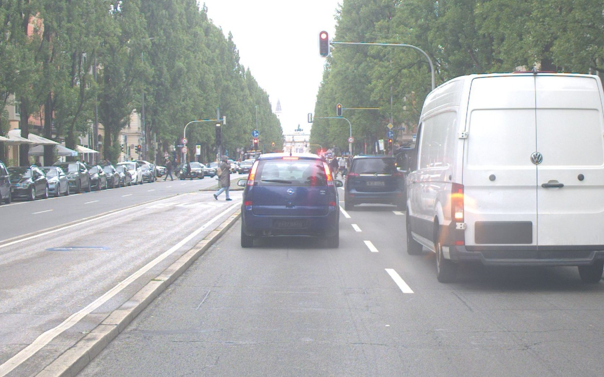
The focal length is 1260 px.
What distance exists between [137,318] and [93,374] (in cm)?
247

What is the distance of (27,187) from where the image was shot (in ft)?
169

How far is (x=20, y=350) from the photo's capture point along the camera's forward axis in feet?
30.8

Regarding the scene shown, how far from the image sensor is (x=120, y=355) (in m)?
9.78

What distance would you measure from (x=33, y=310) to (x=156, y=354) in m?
2.41

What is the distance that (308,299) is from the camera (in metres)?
13.6

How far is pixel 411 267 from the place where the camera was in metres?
17.7

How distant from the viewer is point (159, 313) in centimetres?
1220

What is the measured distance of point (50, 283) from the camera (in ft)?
46.7

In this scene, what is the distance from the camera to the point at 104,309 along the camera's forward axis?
1181cm

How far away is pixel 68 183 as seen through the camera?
188 feet

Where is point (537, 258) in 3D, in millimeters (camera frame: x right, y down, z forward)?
(2665, 793, 14204)

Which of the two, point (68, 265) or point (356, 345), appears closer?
point (356, 345)

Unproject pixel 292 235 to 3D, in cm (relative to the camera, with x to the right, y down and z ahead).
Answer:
(-17, 79, 2161)

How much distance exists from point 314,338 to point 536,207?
4.47 metres

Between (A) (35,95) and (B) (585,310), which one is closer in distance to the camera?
(B) (585,310)

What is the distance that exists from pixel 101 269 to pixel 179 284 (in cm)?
188

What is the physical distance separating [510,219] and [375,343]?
4164 millimetres

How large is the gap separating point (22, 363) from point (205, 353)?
5.42 ft

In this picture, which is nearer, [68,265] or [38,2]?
[68,265]

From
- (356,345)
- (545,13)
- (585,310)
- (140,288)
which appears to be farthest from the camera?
(545,13)

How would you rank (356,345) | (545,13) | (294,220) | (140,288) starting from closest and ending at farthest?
1. (356,345)
2. (140,288)
3. (294,220)
4. (545,13)

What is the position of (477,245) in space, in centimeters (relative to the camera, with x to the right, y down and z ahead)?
(197, 63, 1407)
